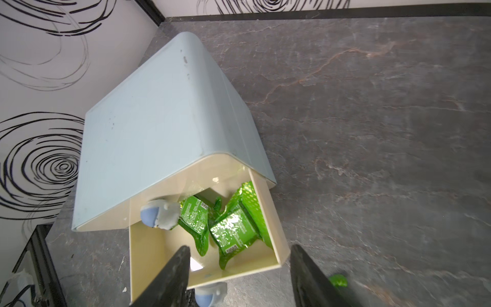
[INFO] axial distance tip to the green packet located at (234, 231) (centimeters): 6
